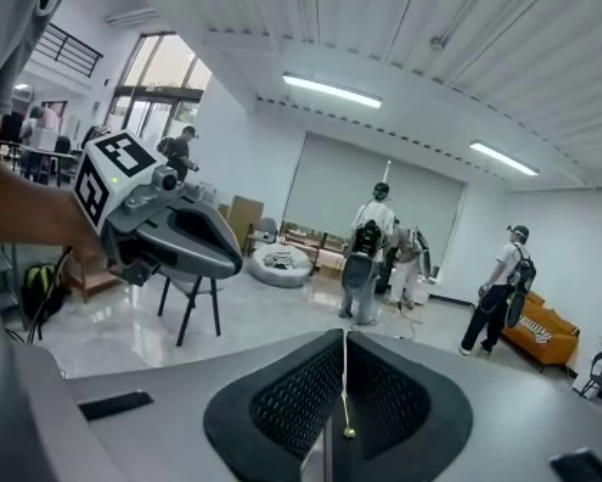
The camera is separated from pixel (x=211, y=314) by 196 centimeters.
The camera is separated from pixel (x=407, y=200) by 376 centimeters.
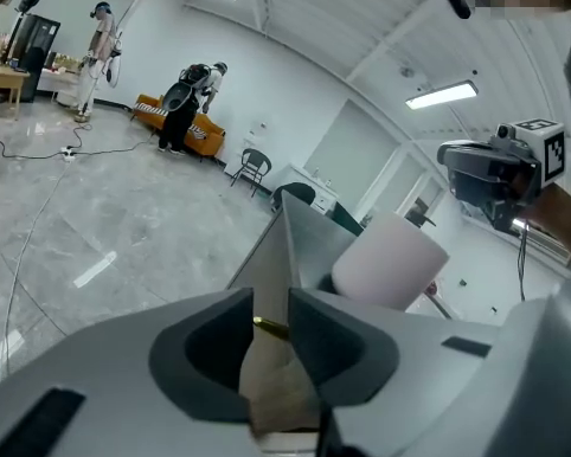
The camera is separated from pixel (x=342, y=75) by 246 centimeters.
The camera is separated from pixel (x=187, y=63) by 229 centimeters.
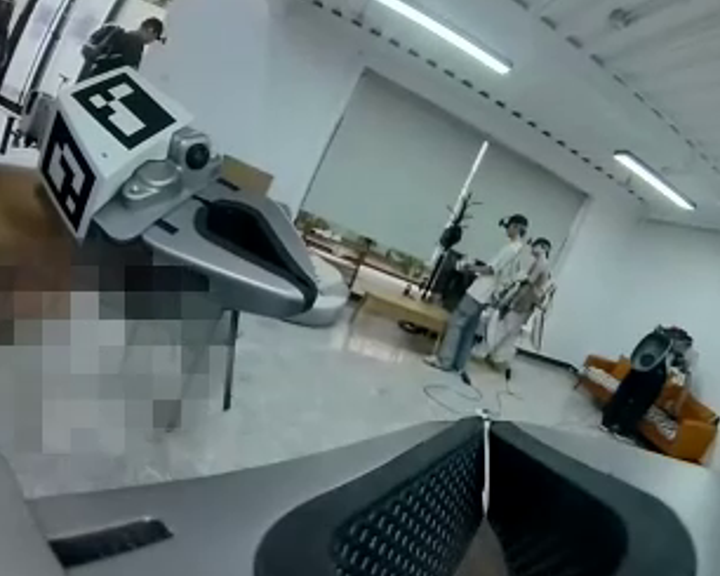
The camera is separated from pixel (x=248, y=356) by 238 centimeters.
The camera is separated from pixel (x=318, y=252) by 406 centimeters.
